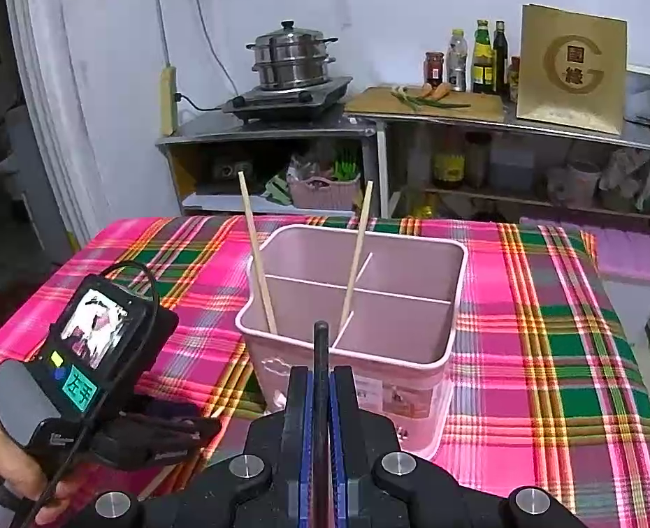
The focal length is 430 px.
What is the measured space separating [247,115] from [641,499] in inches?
51.85

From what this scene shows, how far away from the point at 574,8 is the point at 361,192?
1.012 meters

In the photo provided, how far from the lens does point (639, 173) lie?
1.163 metres

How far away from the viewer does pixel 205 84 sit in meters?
1.498

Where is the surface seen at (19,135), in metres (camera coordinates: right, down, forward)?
(-1.362, -0.587, 1.505)

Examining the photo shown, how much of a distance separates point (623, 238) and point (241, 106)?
1.320m

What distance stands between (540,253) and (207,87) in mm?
1399

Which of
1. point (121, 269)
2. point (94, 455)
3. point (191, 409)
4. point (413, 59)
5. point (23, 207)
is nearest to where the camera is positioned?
point (94, 455)

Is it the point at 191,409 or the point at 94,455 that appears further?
the point at 191,409

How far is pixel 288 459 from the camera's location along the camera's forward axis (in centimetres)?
8.0

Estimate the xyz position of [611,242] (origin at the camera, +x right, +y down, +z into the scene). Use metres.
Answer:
(0.946, -0.077, 1.194)

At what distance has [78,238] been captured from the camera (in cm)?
128.9

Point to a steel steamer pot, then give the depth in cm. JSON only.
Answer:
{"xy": [292, 58], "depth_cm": 123.1}

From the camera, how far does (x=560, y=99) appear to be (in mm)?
934

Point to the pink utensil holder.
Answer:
(360, 362)

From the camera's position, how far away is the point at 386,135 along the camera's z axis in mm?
1180

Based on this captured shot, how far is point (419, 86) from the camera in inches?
56.58

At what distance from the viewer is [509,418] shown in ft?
1.045

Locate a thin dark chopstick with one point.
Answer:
(320, 432)

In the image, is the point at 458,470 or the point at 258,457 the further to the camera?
the point at 458,470
